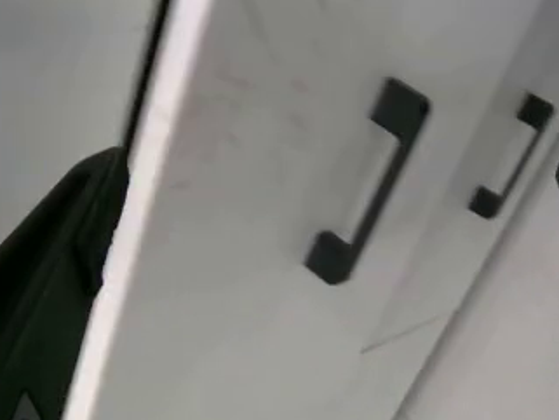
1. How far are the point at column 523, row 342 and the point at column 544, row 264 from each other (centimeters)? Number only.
9
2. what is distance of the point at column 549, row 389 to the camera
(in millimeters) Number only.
587
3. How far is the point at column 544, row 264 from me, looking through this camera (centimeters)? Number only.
59
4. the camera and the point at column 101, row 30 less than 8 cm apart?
No
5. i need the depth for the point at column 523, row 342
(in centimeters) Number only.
60
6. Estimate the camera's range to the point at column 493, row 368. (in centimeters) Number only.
63
